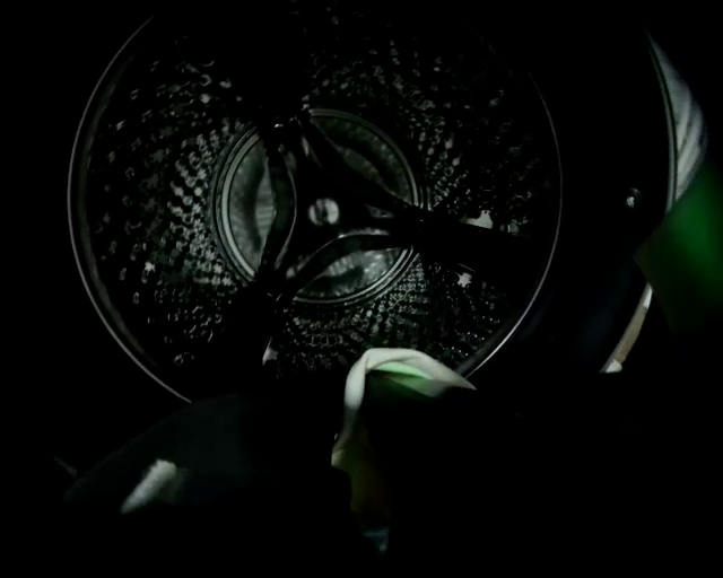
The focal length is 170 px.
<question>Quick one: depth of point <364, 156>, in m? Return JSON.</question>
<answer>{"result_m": 0.337}</answer>
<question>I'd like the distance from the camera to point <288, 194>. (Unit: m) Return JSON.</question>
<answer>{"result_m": 0.330}</answer>
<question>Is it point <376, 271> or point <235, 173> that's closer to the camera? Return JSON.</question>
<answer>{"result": "point <235, 173>"}</answer>
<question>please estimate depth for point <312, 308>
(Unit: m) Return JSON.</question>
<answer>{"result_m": 0.462}</answer>
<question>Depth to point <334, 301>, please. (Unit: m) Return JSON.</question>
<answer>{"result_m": 0.487}</answer>
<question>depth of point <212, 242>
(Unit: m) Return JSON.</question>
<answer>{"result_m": 0.322}</answer>
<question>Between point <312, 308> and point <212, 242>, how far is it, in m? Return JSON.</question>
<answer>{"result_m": 0.303}</answer>
